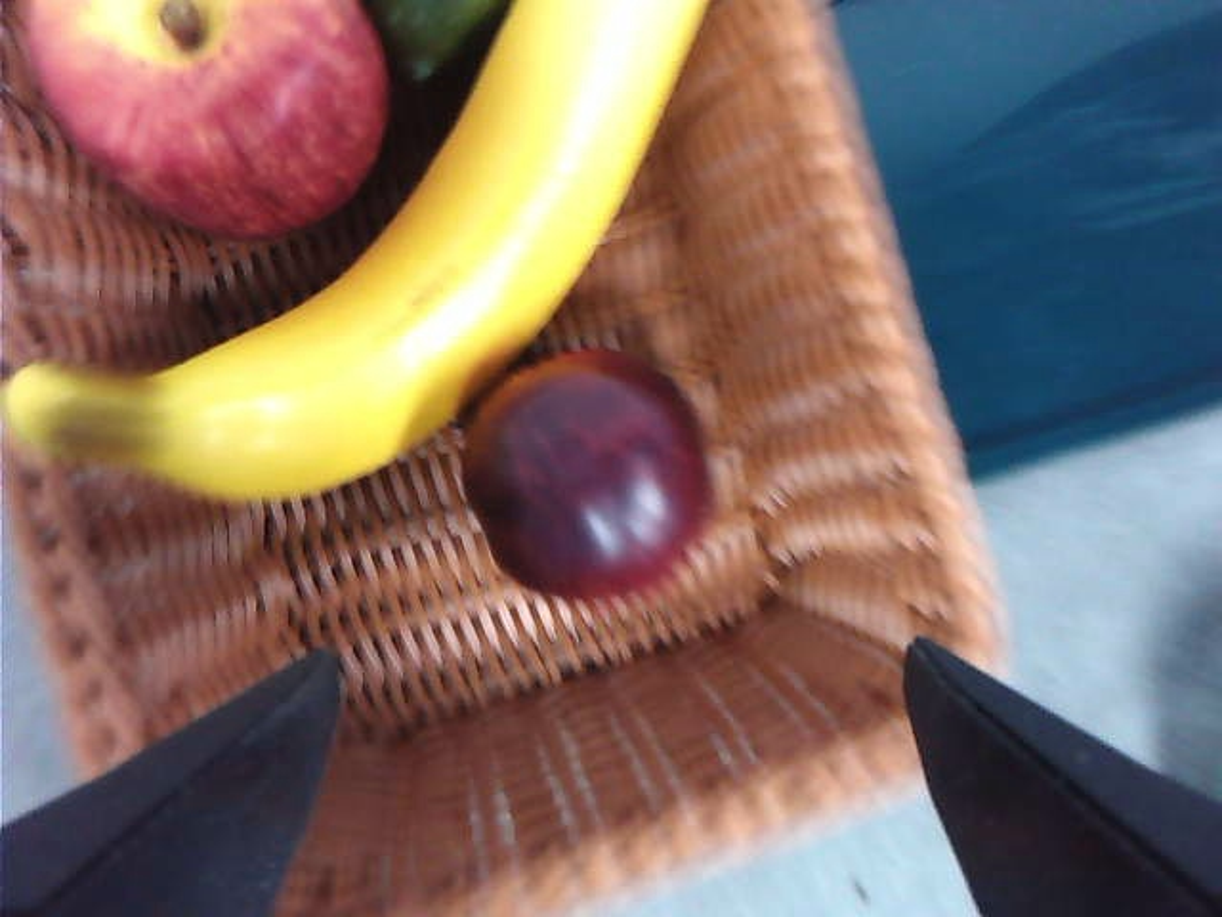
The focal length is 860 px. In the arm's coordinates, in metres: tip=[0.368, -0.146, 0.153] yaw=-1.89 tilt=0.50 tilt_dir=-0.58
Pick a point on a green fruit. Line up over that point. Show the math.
Green fruit: pixel (426, 33)
Where the gripper would land: (571, 617)
Gap right in the picture ≈ -0.037 m
Gap up in the picture ≈ 0.141 m
Picture right, in the arm's axes = (cos(yaw), sin(yaw)) = (cos(-1.89), sin(-1.89)) = (-0.314, -0.949)
Picture up, in the arm's axes = (-sin(yaw), cos(yaw)) = (0.949, -0.314)
Move = gap right * picture right + gap up * picture up = -0.037 * (-0.314, -0.949) + 0.141 * (0.949, -0.314) = (0.145, -0.009) m
New position = tip + move = (0.368, -0.146) + (0.145, -0.009) = (0.513, -0.155) m
Distance to move = sqrt(0.145^2 + (-0.009)^2) = 0.145 m
Lined up to begin with (within 0.02 m)? 0.145 >= 0.02, so no
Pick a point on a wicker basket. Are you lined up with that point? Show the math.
Wicker basket: pixel (545, 753)
Where the gripper would land: (571, 617)
Gap right in the picture ≈ -0.008 m
Gap up in the picture ≈ -0.032 m
Picture right, in the arm's axes = (cos(yaw), sin(yaw)) = (cos(-1.89), sin(-1.89)) = (-0.314, -0.949)
Picture up, in the arm's axes = (-sin(yaw), cos(yaw)) = (0.949, -0.314)
Move = gap right * picture right + gap up * picture up = -0.008 * (-0.314, -0.949) + (-0.032) * (0.949, -0.314) = (-0.028, 0.018) m
New position = tip + move = (0.368, -0.146) + (-0.028, 0.018) = (0.340, -0.128) m
Distance to move = sqrt((-0.028)^2 + 0.018^2) = 0.033 m
Lined up (within 0.02 m)? 0.033 >= 0.02, so no
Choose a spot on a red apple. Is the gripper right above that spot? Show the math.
Red apple: pixel (235, 113)
Where the gripper would land: (571, 617)
Gap right in the picture ≈ -0.073 m
Gap up in the picture ≈ 0.106 m
Picture right, in the arm's axes = (cos(yaw), sin(yaw)) = (cos(-1.89), sin(-1.89)) = (-0.314, -0.949)
Picture up, in the arm's axes = (-sin(yaw), cos(yaw)) = (0.949, -0.314)
Move = gap right * picture right + gap up * picture up = -0.073 * (-0.314, -0.949) + 0.106 * (0.949, -0.314) = (0.124, 0.036) m
New position = tip + move = (0.368, -0.146) + (0.124, 0.036) = (0.492, -0.110) m
Distance to move = sqrt(0.124^2 + 0.036^2) = 0.129 m
Lined up (within 0.02 m)? 0.129 >= 0.02, so no
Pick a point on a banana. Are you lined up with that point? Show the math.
Banana: pixel (316, 396)
Where the gripper would land: (571, 617)
Gap right in the picture ≈ -0.059 m
Gap up in the picture ≈ 0.051 m
Picture right, in the arm's axes = (cos(yaw), sin(yaw)) = (cos(-1.89), sin(-1.89)) = (-0.314, -0.949)
Picture up, in the arm's axes = (-sin(yaw), cos(yaw)) = (0.949, -0.314)
Move = gap right * picture right + gap up * picture up = -0.059 * (-0.314, -0.949) + 0.051 * (0.949, -0.314) = (0.067, 0.040) m
New position = tip + move = (0.368, -0.146) + (0.067, 0.040) = (0.435, -0.106) m
Distance to move = sqrt(0.067^2 + 0.040^2) = 0.078 m
Lined up (within 0.02 m)? 0.078 >= 0.02, so no
